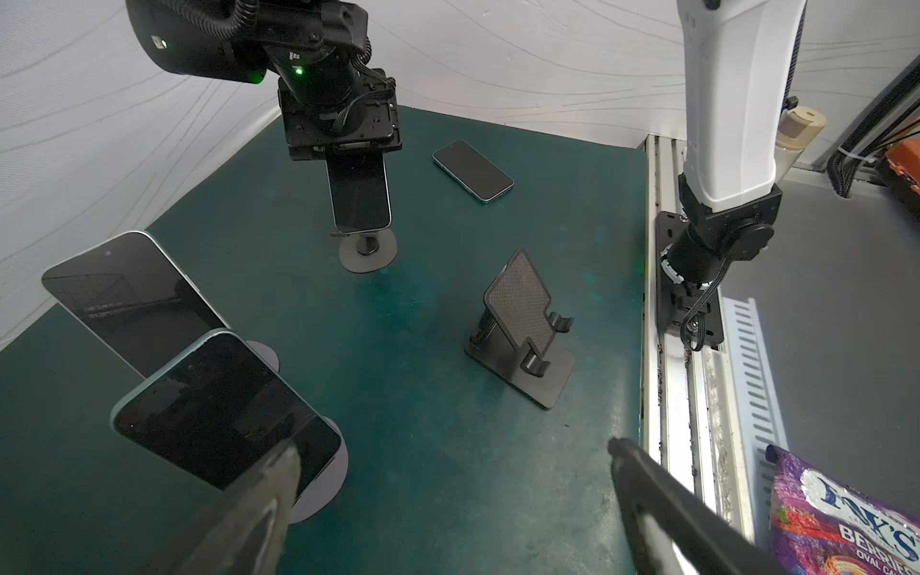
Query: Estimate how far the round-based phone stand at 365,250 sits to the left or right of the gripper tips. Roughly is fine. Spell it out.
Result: left thirteen centimetres
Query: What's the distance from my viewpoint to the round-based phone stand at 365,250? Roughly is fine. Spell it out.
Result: forty-five centimetres
